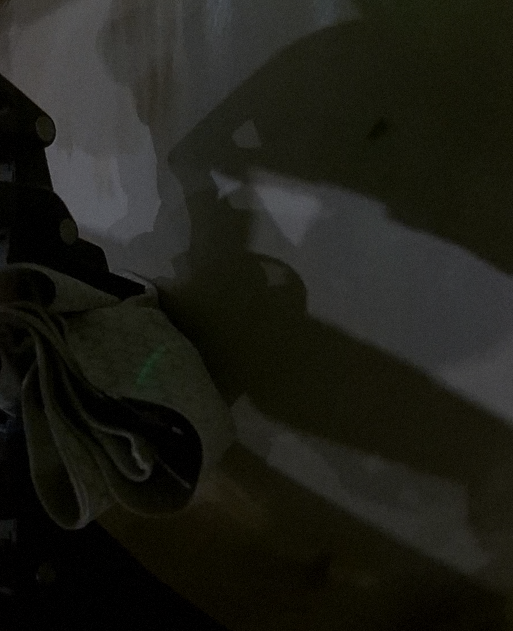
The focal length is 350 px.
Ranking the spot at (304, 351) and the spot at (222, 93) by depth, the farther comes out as the spot at (304, 351).
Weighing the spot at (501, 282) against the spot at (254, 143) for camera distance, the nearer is the spot at (501, 282).
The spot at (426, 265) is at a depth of 7.5cm.
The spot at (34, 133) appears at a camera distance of 6.3cm.
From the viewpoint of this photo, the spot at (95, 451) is 6.6cm away.
